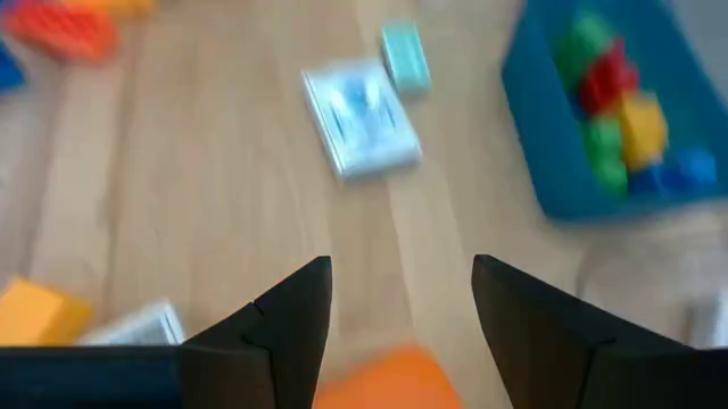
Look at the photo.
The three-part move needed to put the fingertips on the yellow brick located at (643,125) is 0.210 meters right, 0.015 meters up and 0.198 meters forward.
